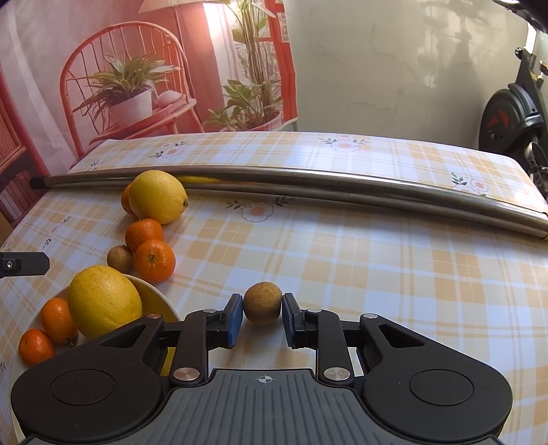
Guess how far the spot at (336, 270) is from the lens. Use millimetres. Tell me briefly.
Answer: Somewhere near 187 millimetres.
Please tell me the depth of the small brown fruit at (263, 303) as seen from the camera. Use millimetres. Tell me briefly.
Answer: 131 millimetres from the camera.
What's the length of the vector from the small brown fruit at (263, 303) to the spot at (71, 113)? Use millimetres. Tell me briefly.
Answer: 753 millimetres
Order the tablecloth at (377, 274) and the metal rod at (308, 181) by distance to the camera: which is closest? Tell me briefly.
Answer: That would be the tablecloth.
